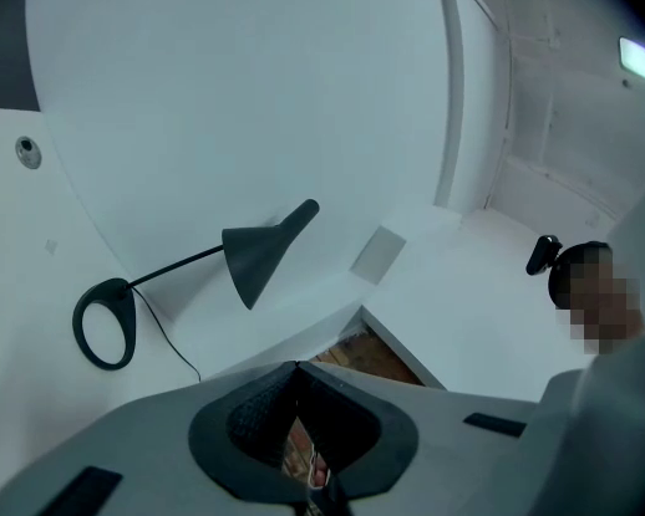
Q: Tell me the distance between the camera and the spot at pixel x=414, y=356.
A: 52.3 cm
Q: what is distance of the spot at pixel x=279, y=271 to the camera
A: 57.8 cm
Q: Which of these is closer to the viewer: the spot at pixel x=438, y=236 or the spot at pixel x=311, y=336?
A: the spot at pixel x=311, y=336
